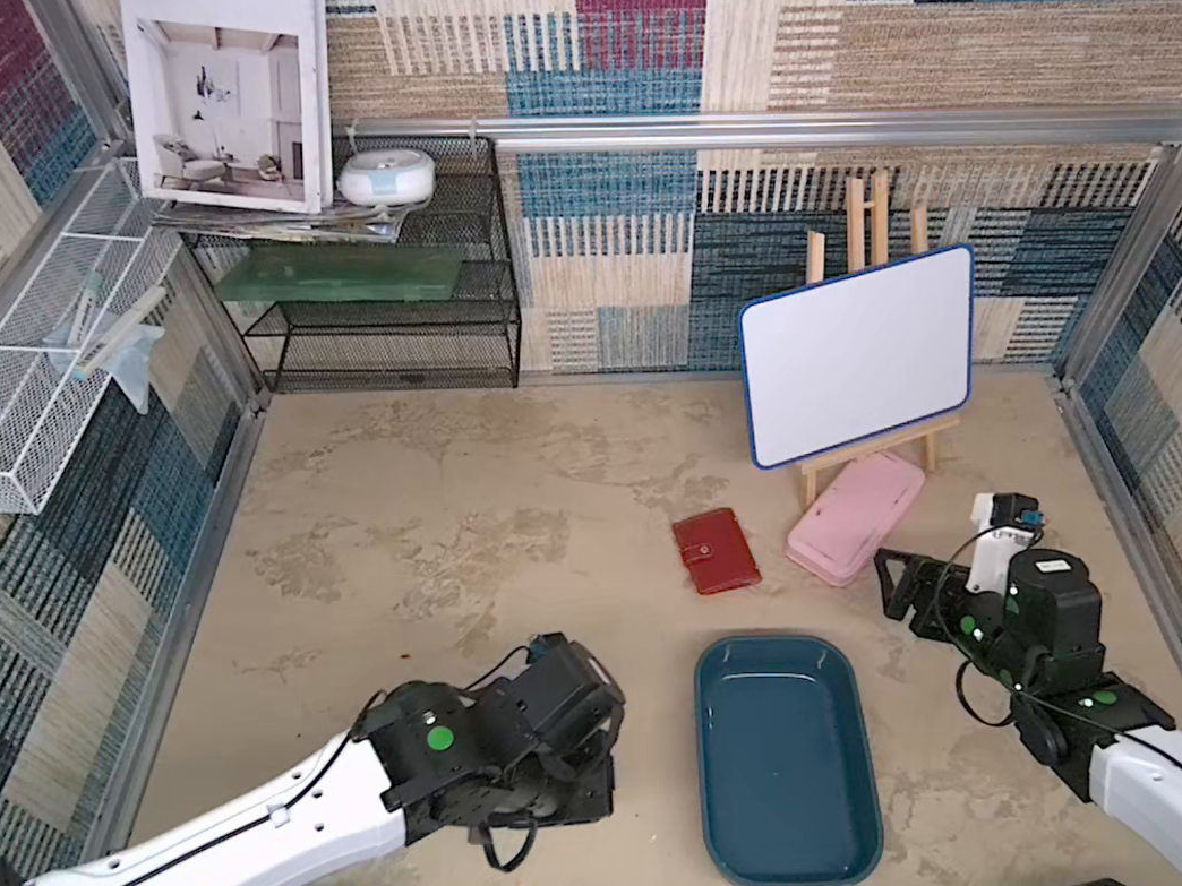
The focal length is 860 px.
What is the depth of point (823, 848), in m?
0.813
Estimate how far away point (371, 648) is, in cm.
97.3
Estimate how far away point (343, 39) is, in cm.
88.6
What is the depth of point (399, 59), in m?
0.904
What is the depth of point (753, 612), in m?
0.998
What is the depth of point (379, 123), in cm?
95.1
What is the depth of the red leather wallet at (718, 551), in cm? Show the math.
Actual size: about 10.5 cm
Endpoints: (701, 513), (734, 589)
Size in the image = sqrt((734 - 701)^2 + (589 - 513)^2) = 83 px
Distance = focal length * actual size / size in the image = 860 * 10.5 / 83 = 108.8 cm
